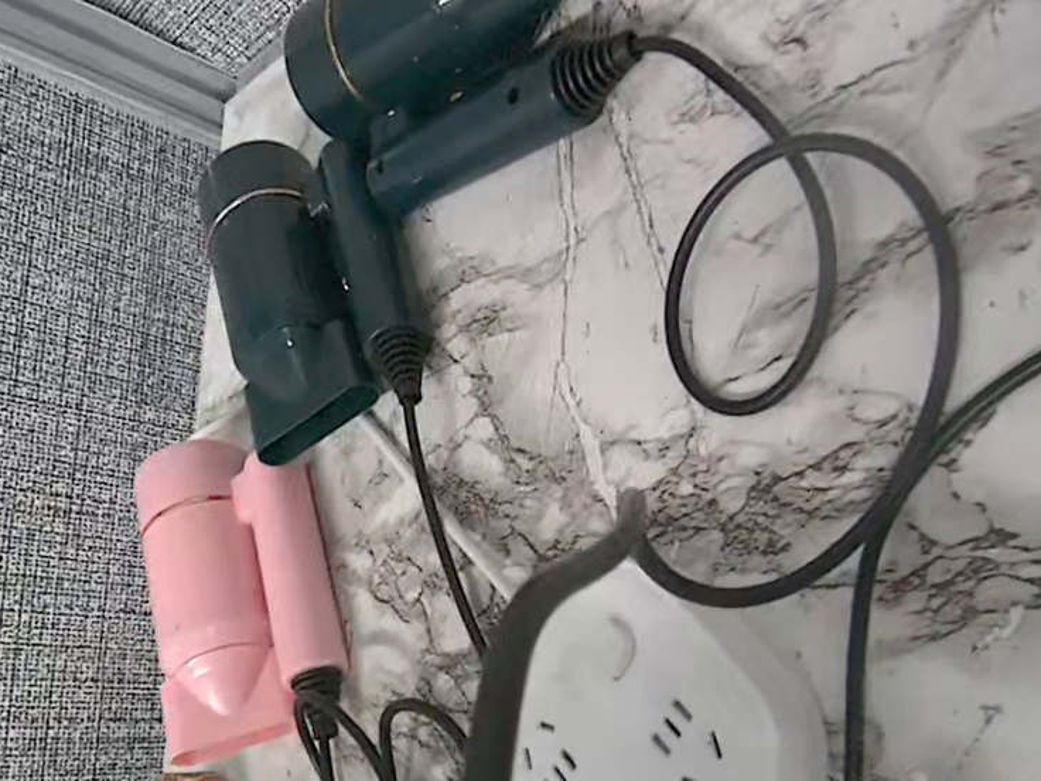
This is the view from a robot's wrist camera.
Query: Is the pink blow dryer nearer the camera than the white power strip, or is it the reverse?
A) the pink blow dryer
B) the white power strip
Result: B
Query: Determine the length of the pink blow dryer.
A) 15.7 centimeters
B) 29.7 centimeters
Result: A
Query: What is the Euclidean distance between the pink blow dryer at 234,539 and the white power strip at 668,770?
A) 15.9 centimeters
B) 28.8 centimeters
C) 4.9 centimeters
D) 8.8 centimeters
Result: B
